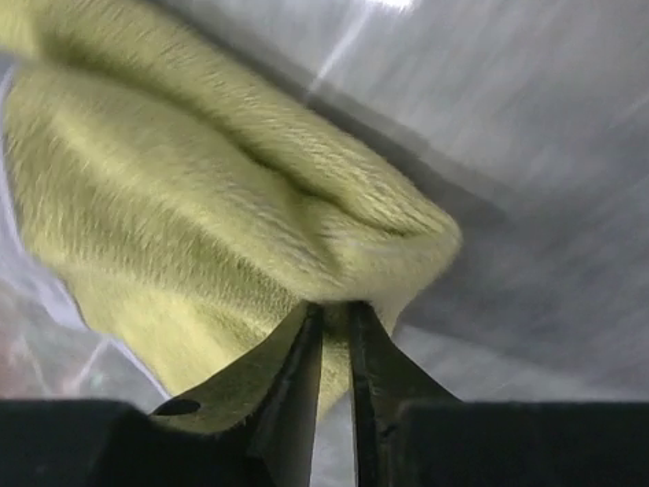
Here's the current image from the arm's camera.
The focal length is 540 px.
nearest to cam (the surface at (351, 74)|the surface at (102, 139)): The surface at (351, 74).
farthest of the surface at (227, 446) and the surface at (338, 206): The surface at (338, 206).
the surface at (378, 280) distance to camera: 12.5 centimeters.
